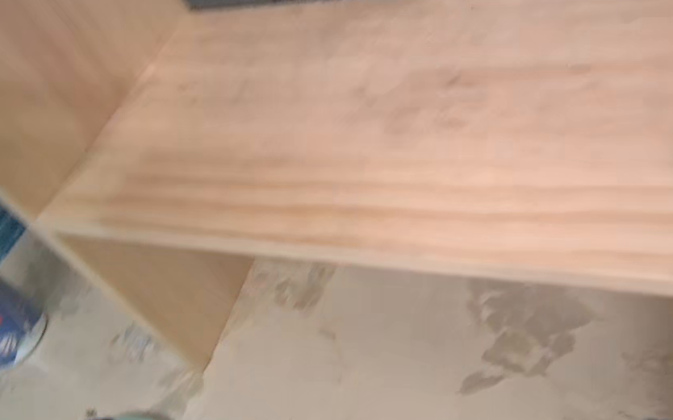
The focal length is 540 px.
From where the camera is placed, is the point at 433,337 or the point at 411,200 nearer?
the point at 411,200

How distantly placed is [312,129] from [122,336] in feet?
1.137

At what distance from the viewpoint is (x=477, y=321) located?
45.1 cm

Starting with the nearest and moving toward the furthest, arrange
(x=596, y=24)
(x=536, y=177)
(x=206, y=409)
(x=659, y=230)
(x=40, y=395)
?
(x=659, y=230)
(x=536, y=177)
(x=596, y=24)
(x=206, y=409)
(x=40, y=395)

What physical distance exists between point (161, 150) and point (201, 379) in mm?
229

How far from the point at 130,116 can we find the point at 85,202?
0.071 metres

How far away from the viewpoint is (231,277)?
0.537 meters

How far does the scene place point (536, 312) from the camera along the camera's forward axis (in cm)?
43.8

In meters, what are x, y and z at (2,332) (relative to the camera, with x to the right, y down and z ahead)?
(-0.318, 0.106, 0.562)

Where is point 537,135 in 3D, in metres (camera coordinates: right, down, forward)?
(0.101, -0.035, 0.264)

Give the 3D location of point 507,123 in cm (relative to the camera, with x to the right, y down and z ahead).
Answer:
(9.0, -4.3, 27.5)

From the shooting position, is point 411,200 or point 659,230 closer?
point 659,230

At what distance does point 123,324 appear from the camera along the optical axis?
572 millimetres

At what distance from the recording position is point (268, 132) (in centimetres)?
33.5

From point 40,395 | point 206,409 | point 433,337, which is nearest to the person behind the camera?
point 433,337

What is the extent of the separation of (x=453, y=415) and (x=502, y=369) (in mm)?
49

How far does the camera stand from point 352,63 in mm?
349

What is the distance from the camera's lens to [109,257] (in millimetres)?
404

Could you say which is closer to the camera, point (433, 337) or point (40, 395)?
point (433, 337)

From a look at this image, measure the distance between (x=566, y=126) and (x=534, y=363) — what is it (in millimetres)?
215

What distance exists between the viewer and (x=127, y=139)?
0.373 metres

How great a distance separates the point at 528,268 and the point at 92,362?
46.9 cm

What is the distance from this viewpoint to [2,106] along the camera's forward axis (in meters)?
0.324
